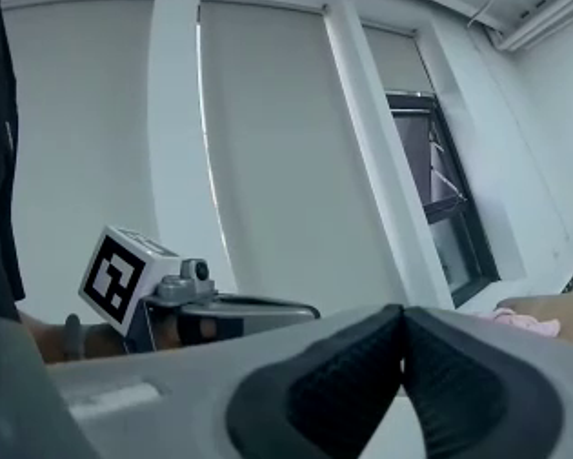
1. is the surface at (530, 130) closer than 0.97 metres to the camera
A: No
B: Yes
A
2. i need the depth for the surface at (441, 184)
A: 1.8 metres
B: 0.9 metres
A
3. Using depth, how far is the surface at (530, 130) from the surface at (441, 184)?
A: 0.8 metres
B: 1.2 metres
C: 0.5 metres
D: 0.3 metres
B
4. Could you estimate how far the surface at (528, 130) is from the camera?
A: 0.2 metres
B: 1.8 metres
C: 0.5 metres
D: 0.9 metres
B
